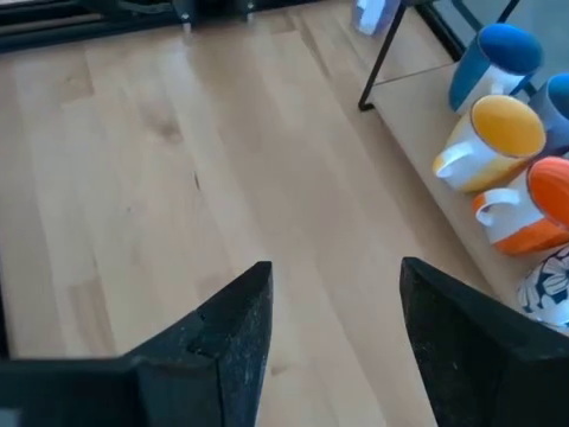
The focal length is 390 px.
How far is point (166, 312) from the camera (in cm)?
42.3
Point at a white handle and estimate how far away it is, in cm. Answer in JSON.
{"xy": [499, 196], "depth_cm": 39.5}
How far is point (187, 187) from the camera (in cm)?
49.0
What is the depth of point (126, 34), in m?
0.583
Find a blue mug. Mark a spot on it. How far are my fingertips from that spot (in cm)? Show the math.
Where the fingertips would meet: at (338, 279), depth ≈ 10.9 cm
Blue mug: at (503, 58), depth ≈ 48.9 cm
Forward = object depth − fingertip depth = 48.9 − 10.9 = 38.0 cm
Right of the fingertips ≈ 24.8 cm
Down from the fingertips ≈ -21.7 cm
Total distance = √(forward² + right² + down²) = √(38.0² + 24.8² + (-21.7)²) = 50.3 cm
